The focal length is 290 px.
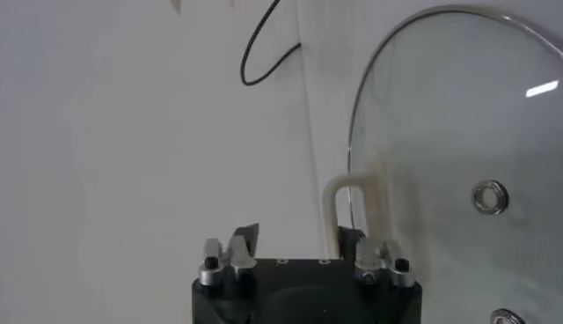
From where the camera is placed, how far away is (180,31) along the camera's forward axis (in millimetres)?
558

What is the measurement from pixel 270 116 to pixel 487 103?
0.461 m

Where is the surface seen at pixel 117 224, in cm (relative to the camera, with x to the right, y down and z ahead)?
(-31.2, 11.4, 54.1)

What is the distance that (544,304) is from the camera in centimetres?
12.3

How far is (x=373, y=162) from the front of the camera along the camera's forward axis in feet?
0.893

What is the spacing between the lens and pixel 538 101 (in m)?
0.119

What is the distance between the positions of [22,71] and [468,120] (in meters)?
0.699

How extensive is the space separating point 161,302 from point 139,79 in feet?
1.391

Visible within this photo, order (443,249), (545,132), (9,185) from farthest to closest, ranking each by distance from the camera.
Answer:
(9,185)
(443,249)
(545,132)

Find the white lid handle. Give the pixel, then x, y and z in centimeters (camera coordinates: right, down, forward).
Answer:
(351, 202), at (8.2, 4.6, 34.7)

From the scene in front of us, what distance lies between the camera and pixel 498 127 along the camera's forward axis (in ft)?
0.449

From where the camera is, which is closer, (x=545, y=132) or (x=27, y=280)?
(x=545, y=132)

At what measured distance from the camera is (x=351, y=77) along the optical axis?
324 mm

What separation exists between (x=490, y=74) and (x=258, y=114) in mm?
468

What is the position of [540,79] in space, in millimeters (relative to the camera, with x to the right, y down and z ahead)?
(106, -34, 118)

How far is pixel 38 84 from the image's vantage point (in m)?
0.526

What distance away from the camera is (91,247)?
53.5 cm

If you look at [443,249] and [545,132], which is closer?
[545,132]
